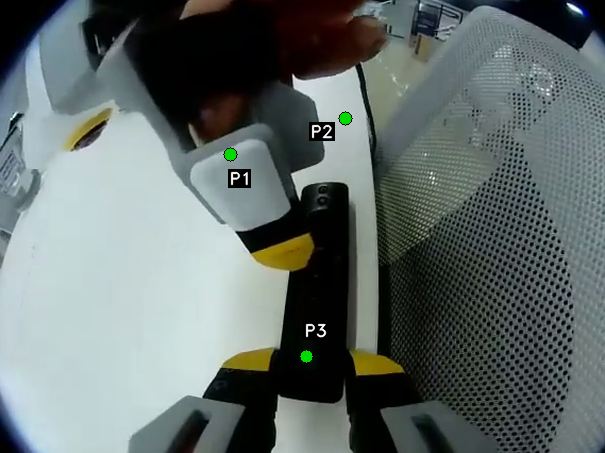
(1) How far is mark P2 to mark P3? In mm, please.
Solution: 266
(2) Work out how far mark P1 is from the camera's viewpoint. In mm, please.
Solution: 47
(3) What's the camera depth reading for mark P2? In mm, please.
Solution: 261
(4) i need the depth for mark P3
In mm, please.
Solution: 103
